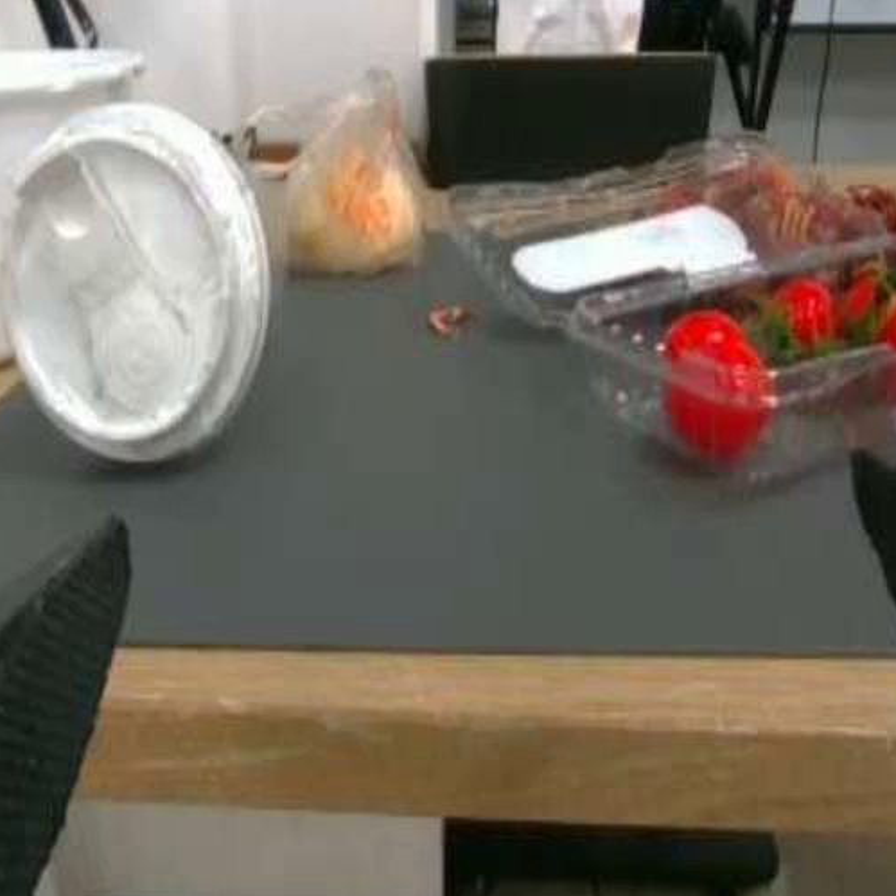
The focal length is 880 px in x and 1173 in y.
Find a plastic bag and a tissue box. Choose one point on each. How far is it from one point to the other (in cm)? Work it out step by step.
Plastic bag: pixel (333, 157), depth: about 47.7 cm
Tissue box: pixel (512, 117), depth: about 70.1 cm
Difference across the image: about 14.7 cm
Depth difference = 70.1 - 47.7 = 22.4 cm
Distance = sqrt(difference across the image^2 + depth difference^2) = sqrt(14.7^2 + 22.4^2) = 26.8 cm
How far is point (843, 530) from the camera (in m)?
0.256
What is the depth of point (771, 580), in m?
0.235
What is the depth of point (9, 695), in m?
0.086
